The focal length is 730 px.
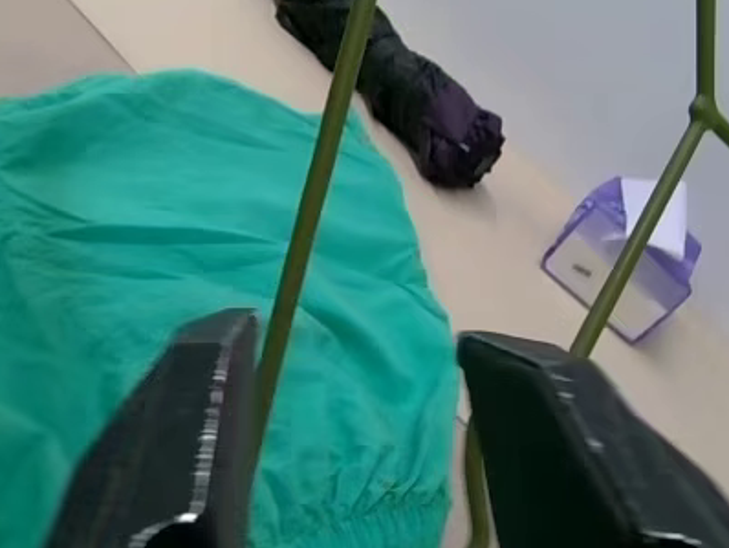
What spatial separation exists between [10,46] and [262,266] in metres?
0.188

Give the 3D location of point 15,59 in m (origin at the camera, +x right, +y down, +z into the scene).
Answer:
(-0.183, -0.113, 0.371)

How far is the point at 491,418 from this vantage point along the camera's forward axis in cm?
9.2

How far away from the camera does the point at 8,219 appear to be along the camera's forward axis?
274 millimetres

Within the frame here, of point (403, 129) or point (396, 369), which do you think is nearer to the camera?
point (396, 369)

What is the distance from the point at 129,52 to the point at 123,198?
16.5 centimetres

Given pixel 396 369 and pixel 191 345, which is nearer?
pixel 191 345

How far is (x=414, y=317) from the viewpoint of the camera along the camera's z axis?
390 millimetres

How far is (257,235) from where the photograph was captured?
1.166ft

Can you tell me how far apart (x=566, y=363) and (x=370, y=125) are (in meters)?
0.500

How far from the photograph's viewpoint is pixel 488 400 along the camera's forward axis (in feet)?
0.308

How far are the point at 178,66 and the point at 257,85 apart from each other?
0.061 m

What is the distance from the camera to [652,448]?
0.233 ft

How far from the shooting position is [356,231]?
16.16 inches

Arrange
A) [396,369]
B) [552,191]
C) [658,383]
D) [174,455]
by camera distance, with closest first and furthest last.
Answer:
[174,455]
[396,369]
[658,383]
[552,191]

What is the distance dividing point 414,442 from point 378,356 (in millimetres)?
59

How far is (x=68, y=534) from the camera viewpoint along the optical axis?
60mm

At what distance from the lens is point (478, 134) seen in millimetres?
545

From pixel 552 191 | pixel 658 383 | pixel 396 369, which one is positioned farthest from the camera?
pixel 552 191

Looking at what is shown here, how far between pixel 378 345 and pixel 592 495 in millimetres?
283

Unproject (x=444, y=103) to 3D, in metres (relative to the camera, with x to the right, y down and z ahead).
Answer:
(0.059, -0.126, 0.550)

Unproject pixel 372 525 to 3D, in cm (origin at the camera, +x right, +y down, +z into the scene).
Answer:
(0.3, 8.7, 24.9)

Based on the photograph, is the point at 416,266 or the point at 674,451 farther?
the point at 416,266
